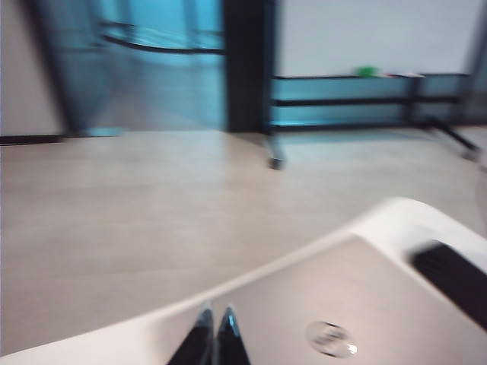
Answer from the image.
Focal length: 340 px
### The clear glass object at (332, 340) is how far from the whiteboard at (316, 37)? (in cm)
185.5 cm.

